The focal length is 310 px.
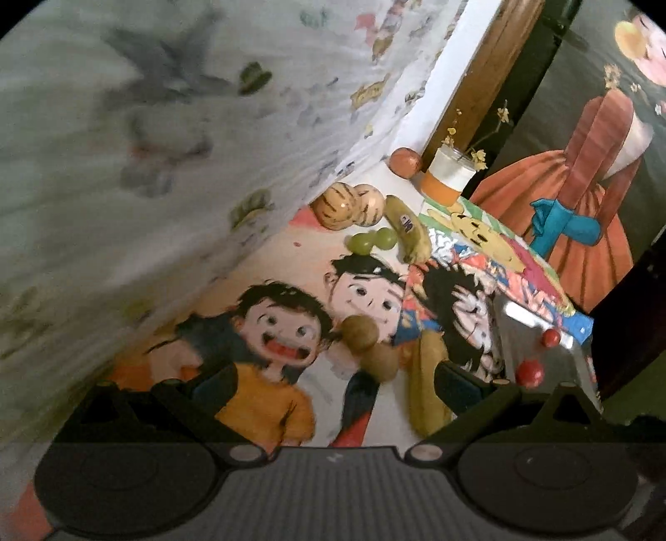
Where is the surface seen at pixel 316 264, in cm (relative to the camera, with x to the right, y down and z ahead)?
(-1.7, -2.2, 28.1)

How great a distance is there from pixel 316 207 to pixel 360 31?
20.2cm

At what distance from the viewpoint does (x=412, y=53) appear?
0.217 m

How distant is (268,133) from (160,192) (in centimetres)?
5.9

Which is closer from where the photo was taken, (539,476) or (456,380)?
(539,476)

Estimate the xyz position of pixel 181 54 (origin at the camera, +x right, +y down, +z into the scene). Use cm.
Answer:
(-4.3, -6.6, 6.0)

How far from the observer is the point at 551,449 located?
0.164 feet

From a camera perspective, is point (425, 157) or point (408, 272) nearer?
point (408, 272)

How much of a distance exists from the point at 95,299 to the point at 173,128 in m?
0.064

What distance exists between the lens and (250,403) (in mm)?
166

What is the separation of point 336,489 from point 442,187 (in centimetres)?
54.4

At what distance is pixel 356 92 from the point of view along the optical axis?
0.586 feet

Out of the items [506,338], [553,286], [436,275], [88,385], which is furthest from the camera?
[553,286]

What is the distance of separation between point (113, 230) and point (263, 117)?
0.076 m

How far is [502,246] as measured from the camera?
0.519 m

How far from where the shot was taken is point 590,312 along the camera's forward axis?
0.770 m

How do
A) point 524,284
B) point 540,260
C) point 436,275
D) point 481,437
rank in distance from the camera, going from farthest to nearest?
point 540,260 > point 524,284 > point 436,275 > point 481,437

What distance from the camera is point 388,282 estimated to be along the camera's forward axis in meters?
0.305

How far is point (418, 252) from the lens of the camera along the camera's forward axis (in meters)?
0.335

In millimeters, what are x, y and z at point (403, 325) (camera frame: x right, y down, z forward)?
(60, 32, 268)

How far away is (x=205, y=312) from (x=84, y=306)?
0.112m

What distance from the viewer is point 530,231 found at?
749mm

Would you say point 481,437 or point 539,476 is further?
point 481,437
